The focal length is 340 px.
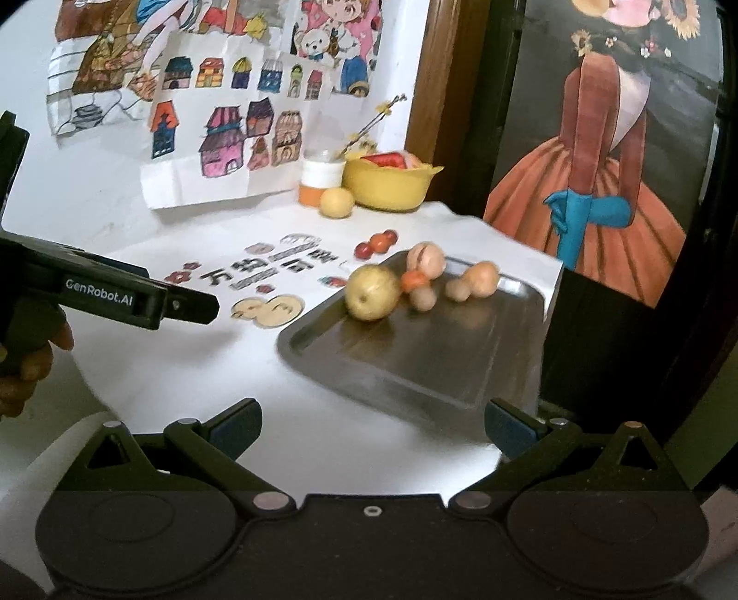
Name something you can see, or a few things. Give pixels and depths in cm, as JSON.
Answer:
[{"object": "orange-tan fruit", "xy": [482, 277], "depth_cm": 38.5}, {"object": "small orange fruit", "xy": [414, 279], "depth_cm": 37.7}, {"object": "pale striped round fruit", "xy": [427, 260], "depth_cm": 41.1}, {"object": "yellow-green pear", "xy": [371, 292], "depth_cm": 30.3}, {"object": "metal tray", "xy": [415, 365], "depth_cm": 28.4}]

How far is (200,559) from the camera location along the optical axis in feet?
0.122

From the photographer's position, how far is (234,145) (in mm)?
456

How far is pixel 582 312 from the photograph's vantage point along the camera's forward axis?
2.944 feet

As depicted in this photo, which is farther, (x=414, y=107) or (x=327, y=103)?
(x=414, y=107)

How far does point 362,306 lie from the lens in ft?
1.002

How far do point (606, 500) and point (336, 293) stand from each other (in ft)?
1.038

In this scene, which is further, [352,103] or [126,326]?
[352,103]

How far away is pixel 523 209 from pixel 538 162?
0.145 metres

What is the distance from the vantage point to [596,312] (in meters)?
0.872

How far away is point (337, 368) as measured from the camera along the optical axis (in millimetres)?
267

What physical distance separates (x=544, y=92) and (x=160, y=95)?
88.5 cm

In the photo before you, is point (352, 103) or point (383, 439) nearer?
point (383, 439)

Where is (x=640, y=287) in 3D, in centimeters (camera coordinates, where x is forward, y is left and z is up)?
(76.7, -77.0, 9.0)

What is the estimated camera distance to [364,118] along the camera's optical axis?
69.7 centimetres

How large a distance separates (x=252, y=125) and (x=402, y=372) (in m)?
0.447

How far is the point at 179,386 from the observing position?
22.1 cm

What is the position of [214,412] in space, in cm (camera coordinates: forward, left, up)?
(21.0, 10.7, -6.3)
